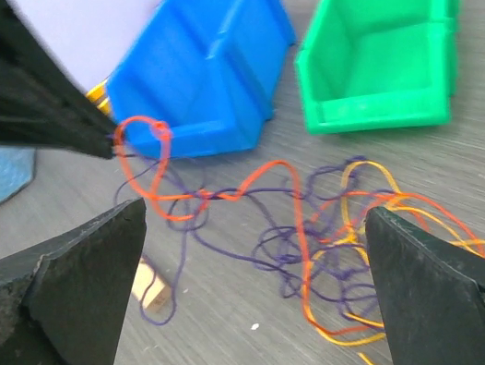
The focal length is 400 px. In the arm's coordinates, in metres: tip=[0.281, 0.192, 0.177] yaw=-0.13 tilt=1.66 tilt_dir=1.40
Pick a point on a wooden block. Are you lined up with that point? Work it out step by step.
Wooden block: pixel (159, 292)
Spot straight below the gripper: (362, 357)
Error right in the picture ≈ -0.163 m
Error up in the picture ≈ 0.074 m
Picture right, in the arm's axes = (cos(yaw), sin(yaw)) = (cos(-0.13), sin(-0.13)) = (0.992, -0.130)
Picture up, in the arm's axes = (-sin(yaw), cos(yaw)) = (0.130, 0.992)
Move = error right × picture right + error up × picture up = -0.163 × (0.992, -0.130) + 0.074 × (0.130, 0.992) = (-0.152, 0.095) m
Goal = tip + move = (0.281, 0.192) + (-0.152, 0.095) = (0.129, 0.287) m
Length of the move = √((-0.152)² + 0.095²) = 0.179 m
Lined up (within 0.02 m)? 0.179 ≥ 0.02, so no
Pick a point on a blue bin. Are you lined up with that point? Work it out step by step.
Blue bin: pixel (195, 75)
Spot straight below the gripper: (362, 357)
Error right in the picture ≈ -0.156 m
Error up in the picture ≈ 0.384 m
Picture right, in the arm's axes = (cos(yaw), sin(yaw)) = (cos(-0.13), sin(-0.13)) = (0.992, -0.130)
Picture up, in the arm's axes = (-sin(yaw), cos(yaw)) = (0.130, 0.992)
Move = error right × picture right + error up × picture up = -0.156 × (0.992, -0.130) + 0.384 × (0.130, 0.992) = (-0.105, 0.401) m
Goal = tip + move = (0.281, 0.192) + (-0.105, 0.401) = (0.176, 0.593) m
Length of the move = √((-0.105)² + 0.401²) = 0.415 m
Lined up (within 0.02 m)? 0.415 ≥ 0.02, so no
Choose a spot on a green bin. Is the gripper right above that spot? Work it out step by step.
Green bin: pixel (377, 56)
Spot straight below the gripper: (362, 357)
Error right in the picture ≈ 0.075 m
Error up in the picture ≈ 0.293 m
Picture right, in the arm's axes = (cos(yaw), sin(yaw)) = (cos(-0.13), sin(-0.13)) = (0.992, -0.130)
Picture up, in the arm's axes = (-sin(yaw), cos(yaw)) = (0.130, 0.992)
Move = error right × picture right + error up × picture up = 0.075 × (0.992, -0.130) + 0.293 × (0.130, 0.992) = (0.112, 0.281) m
Goal = tip + move = (0.281, 0.192) + (0.112, 0.281) = (0.393, 0.473) m
Length of the move = √(0.112² + 0.281²) = 0.302 m
Lined up (within 0.02 m)? 0.302 ≥ 0.02, so no
